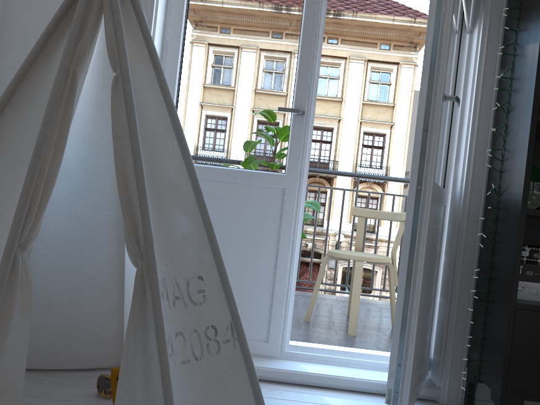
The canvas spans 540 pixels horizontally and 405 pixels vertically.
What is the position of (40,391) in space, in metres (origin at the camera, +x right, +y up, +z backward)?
(-0.75, -0.62, -1.82)

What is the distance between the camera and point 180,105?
2337 mm

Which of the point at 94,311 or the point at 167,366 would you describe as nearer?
the point at 167,366

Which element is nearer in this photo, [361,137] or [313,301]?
[313,301]

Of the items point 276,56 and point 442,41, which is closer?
point 442,41

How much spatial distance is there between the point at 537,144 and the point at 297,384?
4.28 ft

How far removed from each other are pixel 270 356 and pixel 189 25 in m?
1.43

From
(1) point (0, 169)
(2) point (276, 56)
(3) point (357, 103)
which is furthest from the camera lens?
(3) point (357, 103)

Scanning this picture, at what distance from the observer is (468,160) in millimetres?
2117

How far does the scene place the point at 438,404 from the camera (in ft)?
6.91

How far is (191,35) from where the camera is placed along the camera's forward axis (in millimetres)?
2337

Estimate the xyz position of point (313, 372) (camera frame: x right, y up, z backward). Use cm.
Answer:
(17, -67, -215)

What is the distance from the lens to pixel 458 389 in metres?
2.11

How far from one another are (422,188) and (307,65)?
843 mm

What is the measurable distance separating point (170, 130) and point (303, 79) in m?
0.94

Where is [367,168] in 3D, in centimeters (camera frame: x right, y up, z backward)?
(435, 152, -2446)

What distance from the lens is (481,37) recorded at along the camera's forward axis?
2.12 m

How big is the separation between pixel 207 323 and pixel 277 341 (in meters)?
0.89

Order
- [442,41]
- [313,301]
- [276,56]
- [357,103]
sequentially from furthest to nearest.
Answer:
[357,103] → [313,301] → [276,56] → [442,41]

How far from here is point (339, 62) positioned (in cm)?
2455

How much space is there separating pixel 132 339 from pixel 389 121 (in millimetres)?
24154

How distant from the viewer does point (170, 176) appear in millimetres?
1503

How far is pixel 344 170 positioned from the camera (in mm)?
24425
